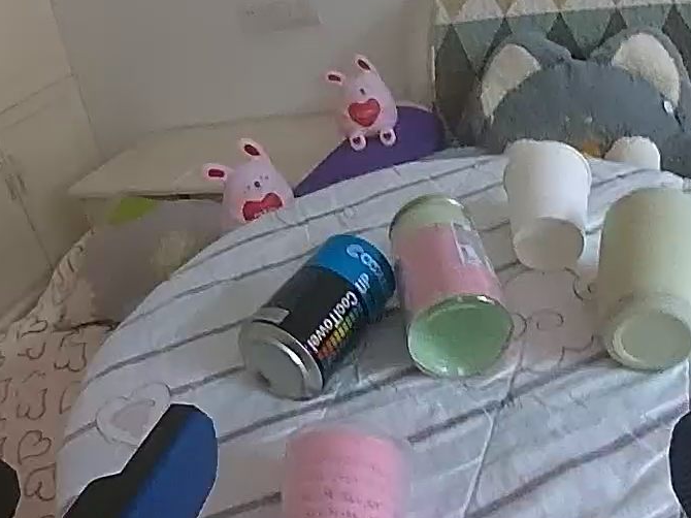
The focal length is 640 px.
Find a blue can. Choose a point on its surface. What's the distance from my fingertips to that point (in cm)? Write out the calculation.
Where the fingertips would meet: pixel (443, 420), depth: about 12.9 cm
Blue can: pixel (333, 299), depth: about 40.3 cm
Ahead = object depth - fingertip depth = 40.3 - 12.9 = 27.4 cm
Right of the fingertips: about -6.8 cm
Down from the fingertips: about -0.2 cm
Straight-line distance = sqrt(ahead^2 + right^2 + down^2) = sqrt(27.4^2 + (-6.8)^2 + (-0.2)^2) = 28.2 cm
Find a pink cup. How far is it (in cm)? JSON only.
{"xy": [344, 476], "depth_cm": 27.7}
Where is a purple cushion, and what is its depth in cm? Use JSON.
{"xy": [419, 136], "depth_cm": 118.3}
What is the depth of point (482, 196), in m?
0.59
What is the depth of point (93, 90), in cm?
196.2
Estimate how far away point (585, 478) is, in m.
0.30
